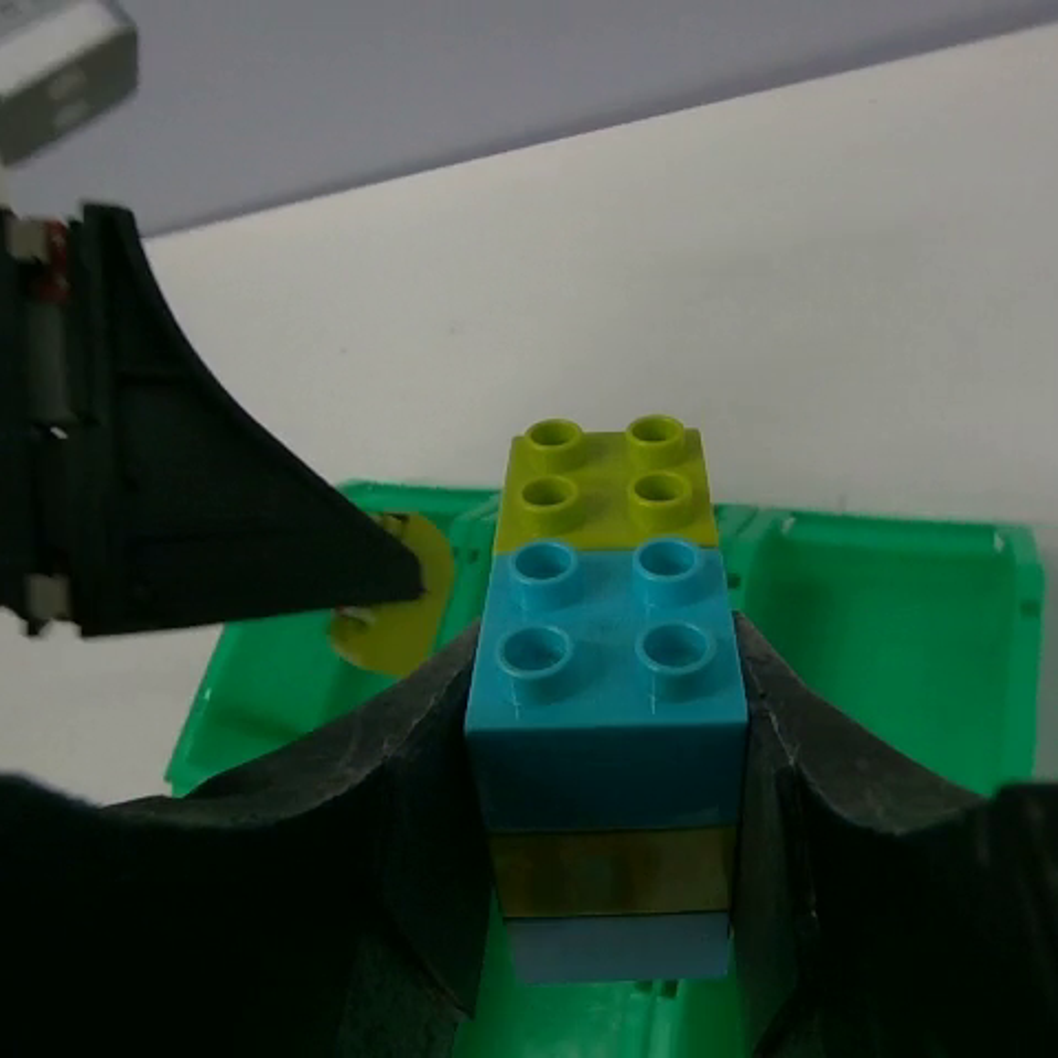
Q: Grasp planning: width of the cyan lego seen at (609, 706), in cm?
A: 3.2
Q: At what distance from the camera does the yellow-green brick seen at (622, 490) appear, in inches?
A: 5.2
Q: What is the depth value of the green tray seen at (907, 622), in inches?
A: 15.8
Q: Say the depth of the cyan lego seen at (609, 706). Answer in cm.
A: 9.7
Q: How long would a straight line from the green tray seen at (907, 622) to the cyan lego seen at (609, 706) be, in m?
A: 0.330
